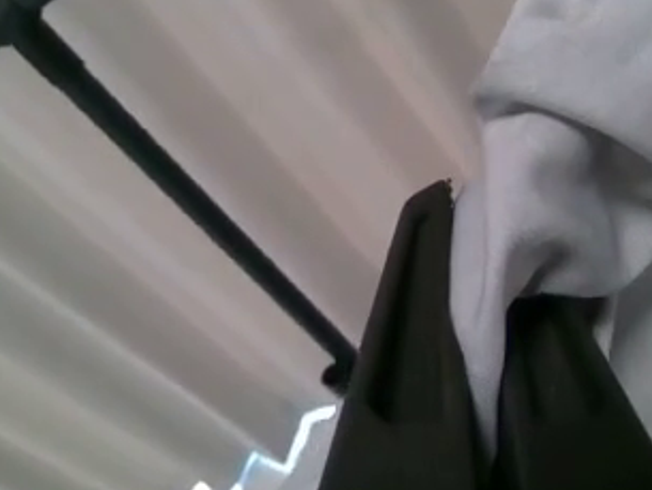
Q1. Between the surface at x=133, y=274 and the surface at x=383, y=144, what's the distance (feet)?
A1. 1.7 ft

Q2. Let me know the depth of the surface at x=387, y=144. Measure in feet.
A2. 4.0 ft

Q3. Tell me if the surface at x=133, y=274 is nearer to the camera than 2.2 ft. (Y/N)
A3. N

